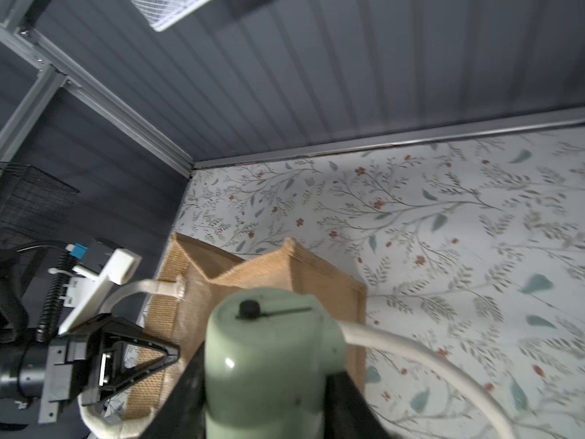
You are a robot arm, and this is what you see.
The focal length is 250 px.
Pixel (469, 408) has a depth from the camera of 30.5 cm.
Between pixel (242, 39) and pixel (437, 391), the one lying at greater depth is pixel (242, 39).
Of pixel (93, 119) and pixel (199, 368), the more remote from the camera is pixel (93, 119).
